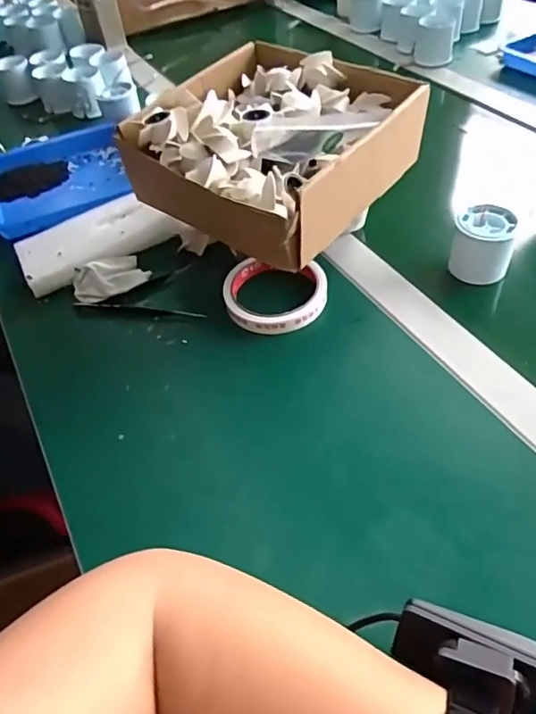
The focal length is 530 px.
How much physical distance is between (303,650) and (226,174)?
0.328 meters

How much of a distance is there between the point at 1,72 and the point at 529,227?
4.060 ft

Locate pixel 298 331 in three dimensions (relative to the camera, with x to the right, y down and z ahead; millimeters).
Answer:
(26, -22, 458)

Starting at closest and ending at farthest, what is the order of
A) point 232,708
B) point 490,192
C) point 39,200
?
point 232,708 < point 39,200 < point 490,192

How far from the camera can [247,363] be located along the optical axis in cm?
44.7

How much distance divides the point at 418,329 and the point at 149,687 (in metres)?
0.318

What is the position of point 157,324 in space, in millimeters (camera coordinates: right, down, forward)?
(-100, -29, 482)

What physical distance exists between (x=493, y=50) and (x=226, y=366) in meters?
0.682

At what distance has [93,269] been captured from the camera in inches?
19.80

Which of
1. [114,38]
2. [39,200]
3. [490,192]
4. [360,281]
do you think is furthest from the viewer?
[490,192]

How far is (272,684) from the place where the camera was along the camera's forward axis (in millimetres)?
231

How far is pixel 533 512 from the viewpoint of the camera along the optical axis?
33.8 cm

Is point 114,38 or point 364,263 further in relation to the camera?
point 114,38

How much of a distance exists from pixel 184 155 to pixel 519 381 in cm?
31.2

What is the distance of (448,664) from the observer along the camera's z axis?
249mm

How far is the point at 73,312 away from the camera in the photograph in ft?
1.650

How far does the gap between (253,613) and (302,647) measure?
2.7 cm

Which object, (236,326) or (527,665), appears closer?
(527,665)

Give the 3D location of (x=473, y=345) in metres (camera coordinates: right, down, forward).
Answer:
(0.164, -0.009, 0.426)

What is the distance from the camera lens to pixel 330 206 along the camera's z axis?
0.398 metres

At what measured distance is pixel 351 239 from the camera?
52.7 cm

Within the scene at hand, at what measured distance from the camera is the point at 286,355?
448 millimetres

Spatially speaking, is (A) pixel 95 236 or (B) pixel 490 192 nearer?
(A) pixel 95 236
